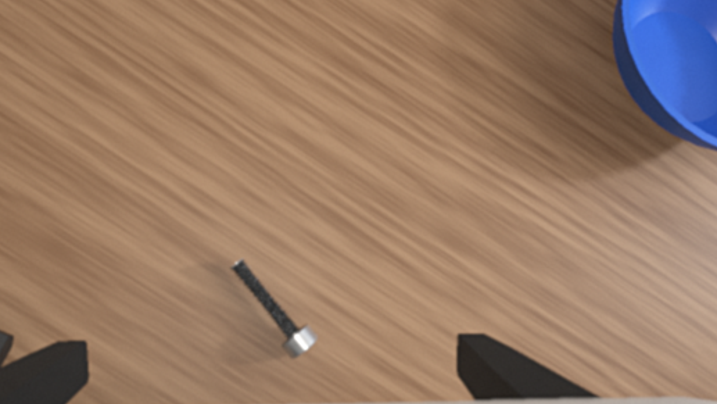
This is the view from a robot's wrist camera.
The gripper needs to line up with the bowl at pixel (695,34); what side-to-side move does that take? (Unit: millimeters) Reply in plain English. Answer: Taken left-right from the claw, the bowl at pixel (695,34) is located 181 mm right.
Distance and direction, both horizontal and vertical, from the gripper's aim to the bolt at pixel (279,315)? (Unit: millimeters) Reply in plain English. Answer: Pointing the fingers straight at the bolt at pixel (279,315) calls for a shift of 0 mm right and 3 mm up.
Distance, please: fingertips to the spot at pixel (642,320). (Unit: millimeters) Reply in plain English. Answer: From the end effector fingertips to the spot at pixel (642,320) it is 153 mm.
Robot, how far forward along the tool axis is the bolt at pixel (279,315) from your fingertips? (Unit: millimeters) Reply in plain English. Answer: For the fingertips to be even with the bolt at pixel (279,315), the arm must advance 29 mm.
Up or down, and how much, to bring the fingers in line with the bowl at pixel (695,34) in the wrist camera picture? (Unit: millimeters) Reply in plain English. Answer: In the wrist view, the vertical jog that puts the tool tip in line with the bowl at pixel (695,34) is 111 mm up.
